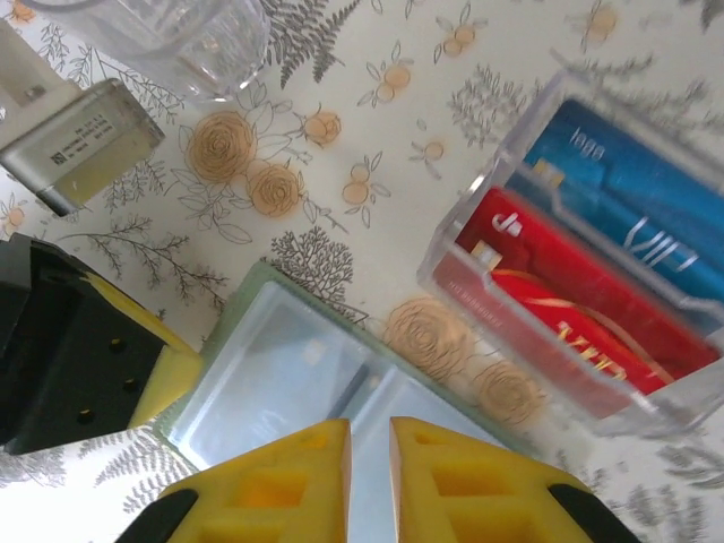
Q1. If a gradient fades the image to black at its top edge, which of the blue credit card at pixel 622,187 or the red credit card at pixel 627,319 would be dimmed more?
A1. The blue credit card

Q2. Trimming the picture strip by strip from its bottom, does the blue credit card at pixel 622,187 survive longer than the red credit card at pixel 627,319?
A2. Yes

